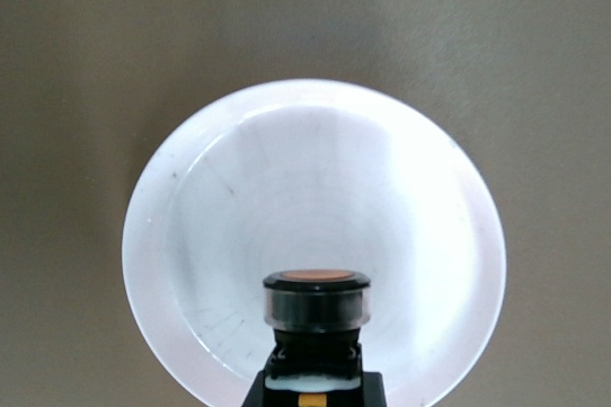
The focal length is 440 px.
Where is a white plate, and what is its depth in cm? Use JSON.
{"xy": [297, 174], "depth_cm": 20.7}
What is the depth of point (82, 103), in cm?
20.6
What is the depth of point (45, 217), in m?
0.223
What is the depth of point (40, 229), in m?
0.225
